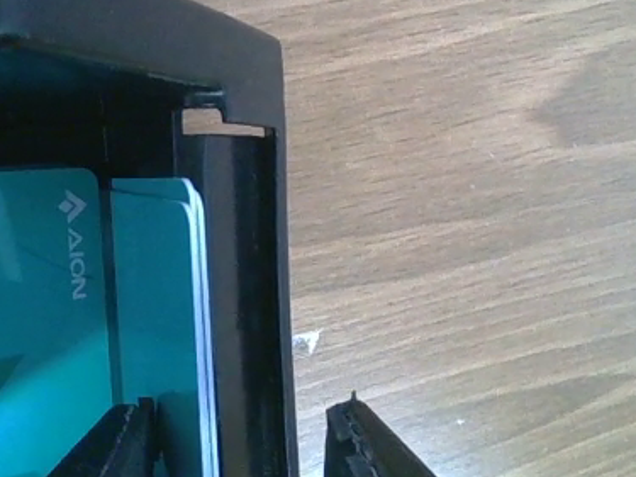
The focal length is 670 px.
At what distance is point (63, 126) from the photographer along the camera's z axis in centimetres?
9.5

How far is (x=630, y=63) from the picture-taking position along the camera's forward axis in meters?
0.169

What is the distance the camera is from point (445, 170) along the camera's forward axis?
0.153 metres

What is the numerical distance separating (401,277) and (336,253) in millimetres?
17

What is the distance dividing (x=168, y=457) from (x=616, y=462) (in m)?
0.135

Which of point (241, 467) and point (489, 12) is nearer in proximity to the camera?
point (241, 467)

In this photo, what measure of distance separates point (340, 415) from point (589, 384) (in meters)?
0.107

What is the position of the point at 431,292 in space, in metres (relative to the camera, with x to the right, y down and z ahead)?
(0.025, 0.012, 0.156)

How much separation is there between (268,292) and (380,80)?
6.7 cm

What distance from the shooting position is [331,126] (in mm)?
142

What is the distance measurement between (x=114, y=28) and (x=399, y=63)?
3.96 inches

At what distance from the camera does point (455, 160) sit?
0.154m

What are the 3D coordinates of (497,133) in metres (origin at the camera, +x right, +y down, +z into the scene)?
(0.041, -0.024, 0.157)

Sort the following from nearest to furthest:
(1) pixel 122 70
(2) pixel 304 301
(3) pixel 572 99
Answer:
(1) pixel 122 70
(2) pixel 304 301
(3) pixel 572 99

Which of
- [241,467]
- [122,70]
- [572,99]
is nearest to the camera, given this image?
[122,70]

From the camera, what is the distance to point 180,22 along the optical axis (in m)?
0.066

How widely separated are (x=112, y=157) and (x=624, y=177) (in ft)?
0.428

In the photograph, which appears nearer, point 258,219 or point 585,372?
point 258,219

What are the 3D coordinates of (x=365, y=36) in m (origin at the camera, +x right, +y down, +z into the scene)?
(0.010, -0.043, 0.143)

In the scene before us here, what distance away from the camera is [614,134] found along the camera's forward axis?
0.557 ft

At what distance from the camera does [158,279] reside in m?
0.089

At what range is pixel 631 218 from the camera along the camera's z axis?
175mm

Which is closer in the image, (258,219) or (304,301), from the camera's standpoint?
(258,219)
